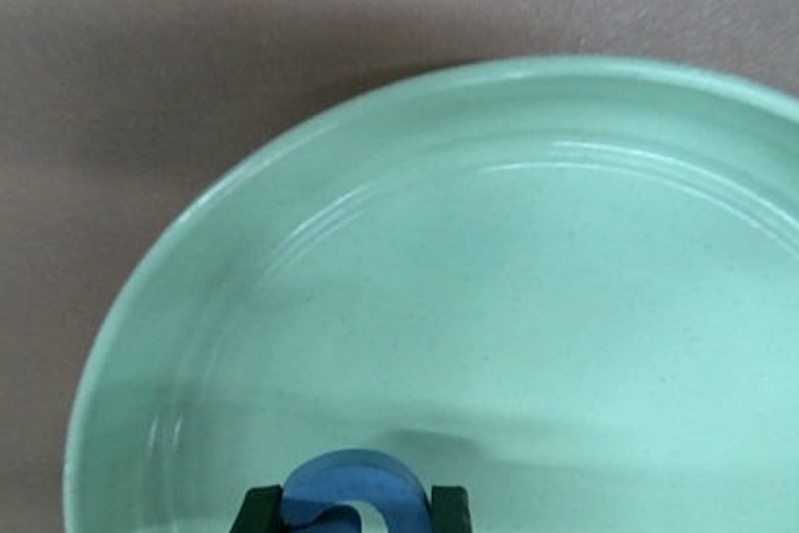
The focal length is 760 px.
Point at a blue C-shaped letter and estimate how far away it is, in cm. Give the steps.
Location: (356, 524)
Opposite edges: (287, 531), (431, 522)
Apparent span = sqrt((431 - 287)**2 + (531 - 522)**2) = 144 px
True span ~ 2.8 cm
Distance = focal length * true span / apparent span = 760 * 2.8 / 144 = 14.8 cm
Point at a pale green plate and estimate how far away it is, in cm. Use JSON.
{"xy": [654, 329], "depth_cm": 15.9}
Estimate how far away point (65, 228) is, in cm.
16.7
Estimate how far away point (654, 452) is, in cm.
16.7
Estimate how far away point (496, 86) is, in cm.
12.9
